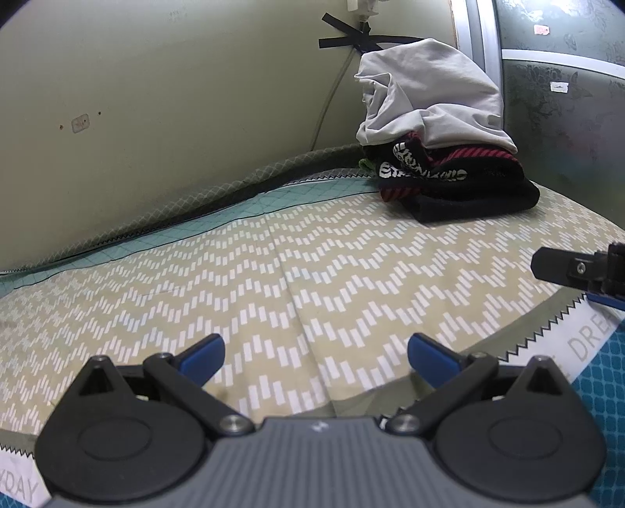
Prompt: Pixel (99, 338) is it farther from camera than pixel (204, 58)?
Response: Nope.

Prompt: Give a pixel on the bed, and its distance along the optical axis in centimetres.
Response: (312, 273), 25.3 cm

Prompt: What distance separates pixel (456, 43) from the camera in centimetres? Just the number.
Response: 52.0

